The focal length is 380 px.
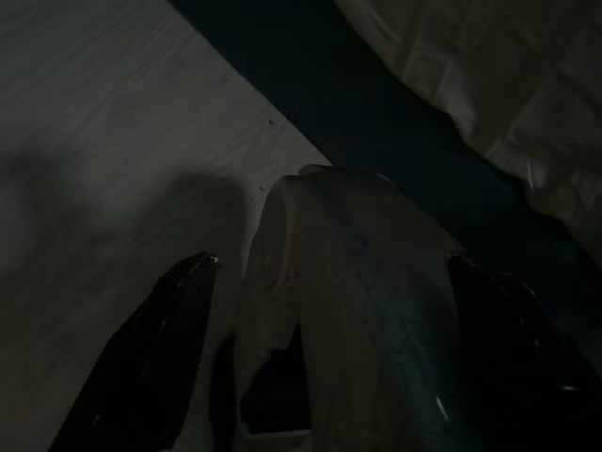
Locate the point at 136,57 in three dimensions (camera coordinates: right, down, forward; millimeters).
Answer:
(-201, -199, 454)

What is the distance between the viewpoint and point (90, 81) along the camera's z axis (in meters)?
0.430

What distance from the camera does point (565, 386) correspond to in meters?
0.065

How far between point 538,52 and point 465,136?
10.6cm

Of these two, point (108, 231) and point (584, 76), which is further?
point (108, 231)

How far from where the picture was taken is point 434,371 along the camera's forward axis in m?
0.088

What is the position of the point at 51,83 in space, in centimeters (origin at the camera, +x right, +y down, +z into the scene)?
(-27.7, -15.4, 41.4)

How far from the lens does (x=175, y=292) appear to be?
0.255ft

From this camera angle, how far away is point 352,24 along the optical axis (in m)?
0.341

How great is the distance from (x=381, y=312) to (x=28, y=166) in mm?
429

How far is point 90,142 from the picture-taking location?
41.7cm

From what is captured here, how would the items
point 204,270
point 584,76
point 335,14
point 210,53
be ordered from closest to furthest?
point 204,270 < point 584,76 < point 335,14 < point 210,53

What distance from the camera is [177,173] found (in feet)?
1.455

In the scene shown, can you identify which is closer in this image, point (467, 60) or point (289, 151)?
point (467, 60)

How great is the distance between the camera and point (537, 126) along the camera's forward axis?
0.303 m

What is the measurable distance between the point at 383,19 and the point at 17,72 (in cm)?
38.0

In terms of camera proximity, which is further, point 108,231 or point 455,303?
point 108,231

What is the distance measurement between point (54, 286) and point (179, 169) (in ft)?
0.579

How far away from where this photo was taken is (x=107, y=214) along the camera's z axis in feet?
1.337

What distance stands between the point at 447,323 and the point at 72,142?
0.439 meters

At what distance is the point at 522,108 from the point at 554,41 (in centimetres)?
5.8

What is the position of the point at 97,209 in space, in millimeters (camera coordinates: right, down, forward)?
(-221, -16, 405)

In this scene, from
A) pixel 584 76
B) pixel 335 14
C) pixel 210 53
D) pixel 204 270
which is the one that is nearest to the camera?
pixel 204 270
